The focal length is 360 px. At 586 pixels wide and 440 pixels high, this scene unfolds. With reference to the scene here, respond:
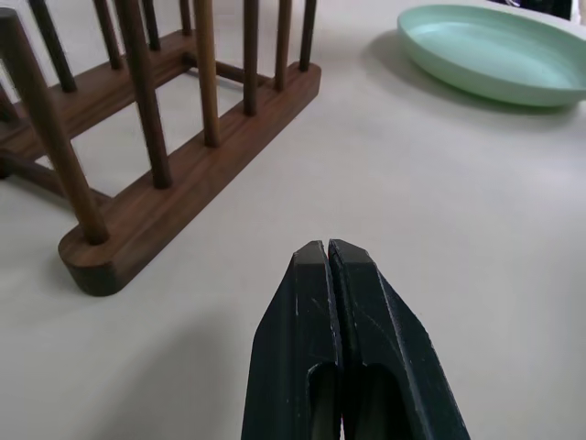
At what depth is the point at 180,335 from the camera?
134 mm

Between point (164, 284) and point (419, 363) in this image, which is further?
point (164, 284)

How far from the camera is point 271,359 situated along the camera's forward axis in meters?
0.061

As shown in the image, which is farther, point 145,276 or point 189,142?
point 189,142

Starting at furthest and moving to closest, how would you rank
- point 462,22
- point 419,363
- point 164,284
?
point 462,22 > point 164,284 > point 419,363

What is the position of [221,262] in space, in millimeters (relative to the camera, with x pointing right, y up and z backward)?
(-32, -18, -159)

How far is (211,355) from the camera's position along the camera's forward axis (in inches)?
5.08

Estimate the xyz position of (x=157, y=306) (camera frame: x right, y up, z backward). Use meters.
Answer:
(-0.053, -0.033, -0.141)

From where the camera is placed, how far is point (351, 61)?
317 millimetres

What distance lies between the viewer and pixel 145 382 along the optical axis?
4.74 inches

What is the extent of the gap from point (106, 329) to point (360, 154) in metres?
0.165

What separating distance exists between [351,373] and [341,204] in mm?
135

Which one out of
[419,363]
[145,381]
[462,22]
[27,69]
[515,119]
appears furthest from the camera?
[462,22]

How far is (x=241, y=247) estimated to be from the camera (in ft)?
0.544

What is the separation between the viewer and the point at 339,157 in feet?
0.723

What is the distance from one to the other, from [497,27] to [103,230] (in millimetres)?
450

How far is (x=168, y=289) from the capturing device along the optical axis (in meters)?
0.147

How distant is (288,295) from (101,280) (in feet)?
0.323

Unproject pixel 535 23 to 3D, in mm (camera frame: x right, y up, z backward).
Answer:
(258, 213, -383)

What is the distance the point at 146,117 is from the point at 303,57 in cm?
14.4

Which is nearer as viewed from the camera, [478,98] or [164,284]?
[164,284]

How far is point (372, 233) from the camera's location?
17.9 centimetres

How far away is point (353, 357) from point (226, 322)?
0.087 meters
